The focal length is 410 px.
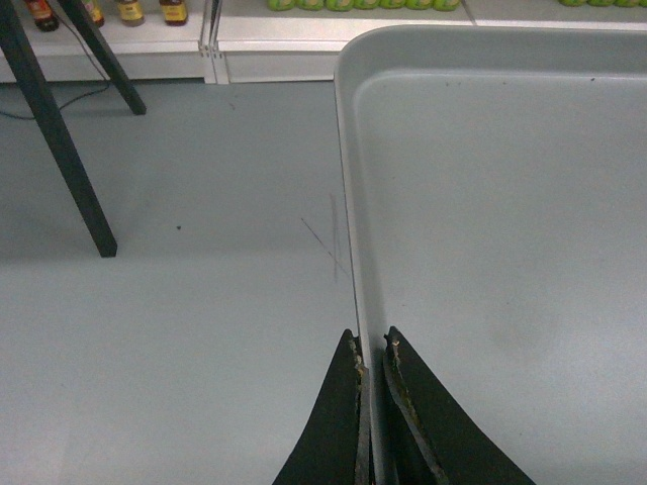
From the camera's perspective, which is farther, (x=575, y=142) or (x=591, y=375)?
(x=575, y=142)

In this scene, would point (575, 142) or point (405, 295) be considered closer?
point (405, 295)

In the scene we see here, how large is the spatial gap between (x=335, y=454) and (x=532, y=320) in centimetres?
7.2

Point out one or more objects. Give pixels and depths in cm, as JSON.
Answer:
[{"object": "dark checkout leg", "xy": [57, 152], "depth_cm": 86.1}, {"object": "tray", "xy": [504, 203], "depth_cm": 13.4}]

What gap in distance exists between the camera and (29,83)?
783 mm

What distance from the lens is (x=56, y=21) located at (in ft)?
4.29

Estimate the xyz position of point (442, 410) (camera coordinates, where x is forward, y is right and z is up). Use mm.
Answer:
(71, 19, -28)

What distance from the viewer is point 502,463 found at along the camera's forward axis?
0.06 metres

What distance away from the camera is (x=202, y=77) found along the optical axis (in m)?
1.44

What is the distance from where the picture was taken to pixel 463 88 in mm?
165

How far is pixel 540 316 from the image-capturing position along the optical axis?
4.37 inches

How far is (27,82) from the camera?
2.554 ft

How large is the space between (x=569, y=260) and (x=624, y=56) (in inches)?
4.96

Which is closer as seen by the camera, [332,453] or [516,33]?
[332,453]

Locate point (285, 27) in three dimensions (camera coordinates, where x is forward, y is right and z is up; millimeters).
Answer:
(1371, -154, 753)

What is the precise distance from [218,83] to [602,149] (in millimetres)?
1517

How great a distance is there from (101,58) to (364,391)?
1.33 meters

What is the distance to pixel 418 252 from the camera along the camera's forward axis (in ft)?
0.40
